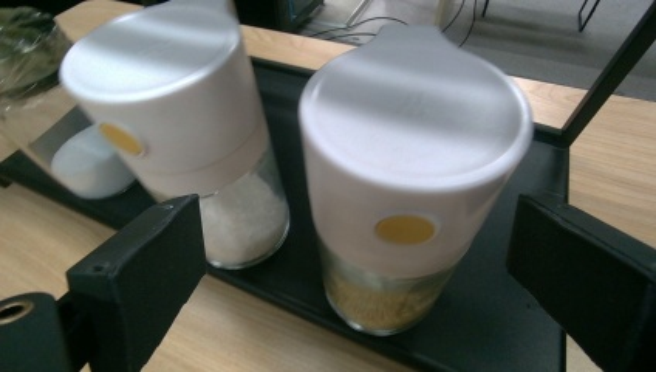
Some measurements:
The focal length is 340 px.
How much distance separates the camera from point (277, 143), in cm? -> 26.2 centimeters
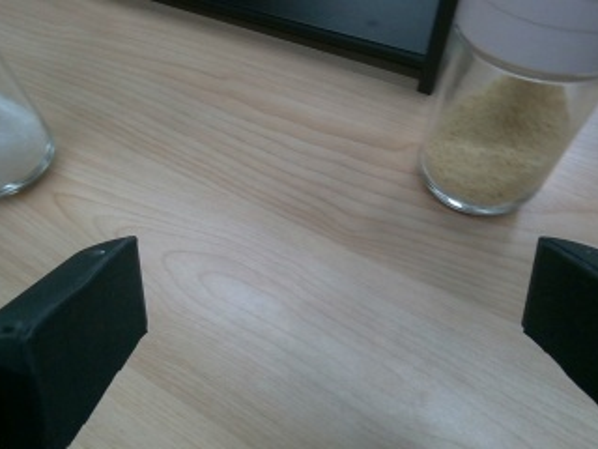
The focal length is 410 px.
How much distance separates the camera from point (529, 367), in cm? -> 15.5 centimeters
